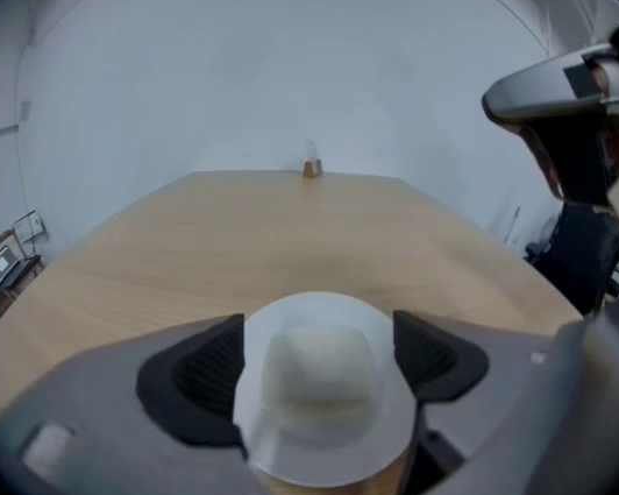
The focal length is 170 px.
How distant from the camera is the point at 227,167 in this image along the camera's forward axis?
0.66 meters

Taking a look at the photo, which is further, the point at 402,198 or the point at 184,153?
the point at 184,153

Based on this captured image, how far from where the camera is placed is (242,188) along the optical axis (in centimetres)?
47.8

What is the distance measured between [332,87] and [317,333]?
0.78 m

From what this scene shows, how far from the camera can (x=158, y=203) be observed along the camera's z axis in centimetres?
36.9

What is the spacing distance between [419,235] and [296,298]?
0.28 m

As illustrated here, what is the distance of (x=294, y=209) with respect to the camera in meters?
0.38

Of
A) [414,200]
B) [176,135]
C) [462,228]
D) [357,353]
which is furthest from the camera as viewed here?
[176,135]

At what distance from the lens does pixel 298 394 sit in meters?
0.12

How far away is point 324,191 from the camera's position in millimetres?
487

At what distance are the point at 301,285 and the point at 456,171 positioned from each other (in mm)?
1070

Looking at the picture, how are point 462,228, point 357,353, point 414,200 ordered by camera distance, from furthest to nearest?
point 414,200
point 462,228
point 357,353

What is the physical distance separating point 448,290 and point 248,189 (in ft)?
1.66

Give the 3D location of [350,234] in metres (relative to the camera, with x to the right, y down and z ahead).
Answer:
(0.072, -0.022, 0.301)

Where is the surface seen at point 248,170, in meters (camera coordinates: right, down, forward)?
(-0.256, -0.317, 0.667)

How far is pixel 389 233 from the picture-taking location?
311 millimetres

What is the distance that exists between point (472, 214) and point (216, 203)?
1373 millimetres

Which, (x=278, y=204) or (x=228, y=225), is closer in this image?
(x=228, y=225)

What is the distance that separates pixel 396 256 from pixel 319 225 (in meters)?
0.14

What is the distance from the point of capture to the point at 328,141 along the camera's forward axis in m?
0.64

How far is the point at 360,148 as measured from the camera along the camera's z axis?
2.179 ft

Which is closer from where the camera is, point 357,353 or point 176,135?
point 357,353

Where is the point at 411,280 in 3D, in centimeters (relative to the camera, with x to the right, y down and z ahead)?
(13.6, 4.6, 21.6)
